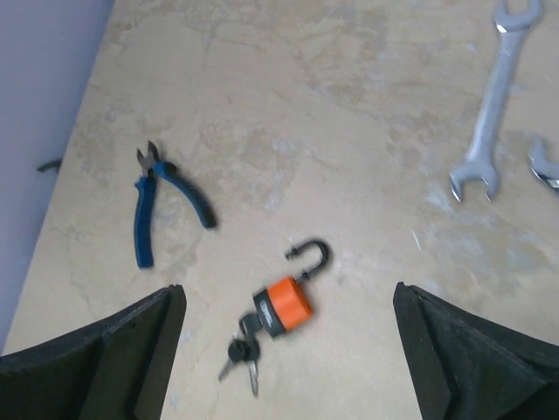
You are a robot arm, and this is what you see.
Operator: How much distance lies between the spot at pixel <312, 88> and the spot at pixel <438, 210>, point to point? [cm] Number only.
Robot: 17.5
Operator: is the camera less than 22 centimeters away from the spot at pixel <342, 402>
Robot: nope
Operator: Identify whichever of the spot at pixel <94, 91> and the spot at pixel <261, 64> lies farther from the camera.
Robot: spot at pixel <94, 91>
